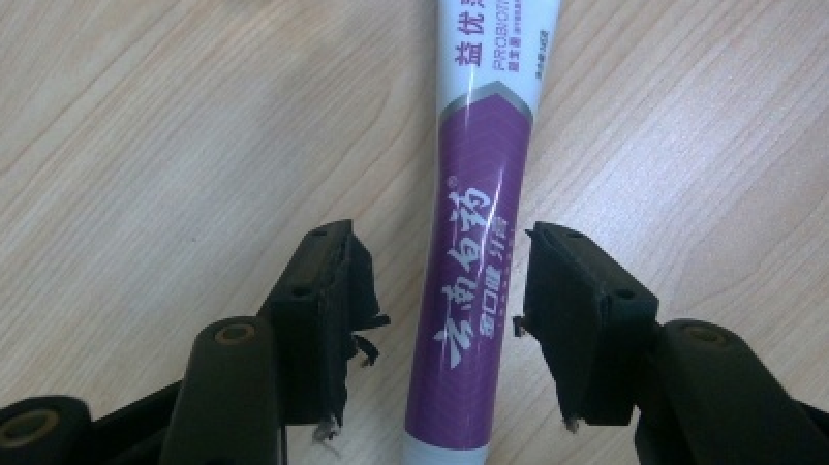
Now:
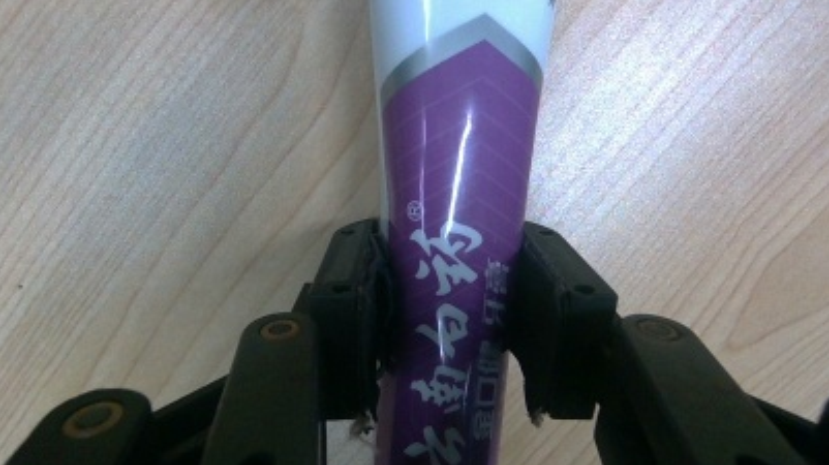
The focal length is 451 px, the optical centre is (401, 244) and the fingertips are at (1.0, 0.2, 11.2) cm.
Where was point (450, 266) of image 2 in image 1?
[470, 214]
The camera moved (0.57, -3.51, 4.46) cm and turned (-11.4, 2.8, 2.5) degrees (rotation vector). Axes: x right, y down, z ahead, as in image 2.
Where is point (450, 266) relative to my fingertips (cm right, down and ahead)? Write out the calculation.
Same point in image 1: (470, 214)
Lens distortion: small
With the camera's turn undone = (470, 214) rotated by (11.4, -2.8, -2.5) degrees = (446, 119)
Shift in y = 119 − 266 = -147 px
Pixels from centre = 119 − 244 = -125 px
Depth = (focal length × move down − pixels from centre × move ahead) / shift = (451 × (-3.51) − (-125) × 4.46) / (-147) = (-1583.01 − (-557.5)) / (-147) = -1025.51 / (-147) = 7.0 cm
Right of the camera = (x − centre x) × depth / focal length = (450 − 401) × 7.0 / 451 = 0.8 cm
Down from the camera = (y − centre y) × depth / focal length = (266 − 244) × 7.0 / 451 = 0.3 cm
From the fingertips = (right, down, depth) − fingertips = (0.8, 0.3, 7.0) − (1.0, 0.2, 11.2) = (-0.2, 0.1, -4.2) cm
Between the fingers? maybe
